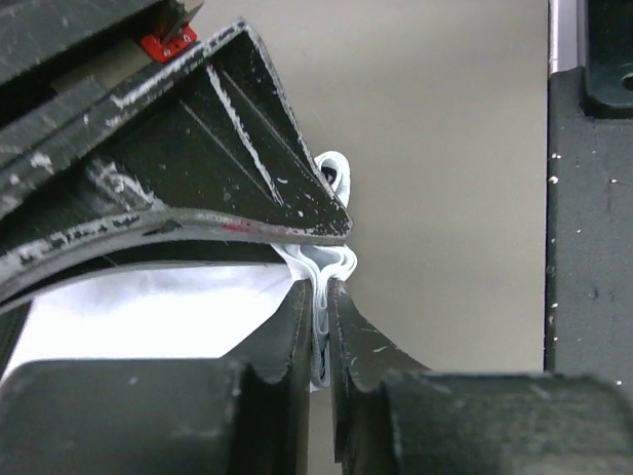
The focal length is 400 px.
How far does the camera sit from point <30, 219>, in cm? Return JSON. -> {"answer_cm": 7.6}
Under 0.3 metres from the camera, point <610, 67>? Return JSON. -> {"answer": true}
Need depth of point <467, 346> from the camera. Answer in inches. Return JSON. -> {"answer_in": 6.0}
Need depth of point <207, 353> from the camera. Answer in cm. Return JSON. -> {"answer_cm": 17.1}
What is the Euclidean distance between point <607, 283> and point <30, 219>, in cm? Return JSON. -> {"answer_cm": 17.4}
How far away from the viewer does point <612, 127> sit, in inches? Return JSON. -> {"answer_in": 6.2}
